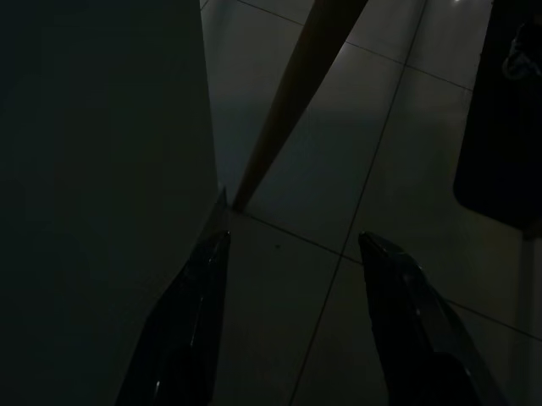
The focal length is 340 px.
Which of these is closer to the viewer: point (398, 267) or point (432, 43)?
Point (398, 267) is the nearer one.

Are the camera and point (307, 370) separated by more than 1m? Write 1 for yes and 0 for no.
0

Please identify which of point (281, 128) and point (416, 47) is nearest the camera.
Point (281, 128) is nearer the lens.

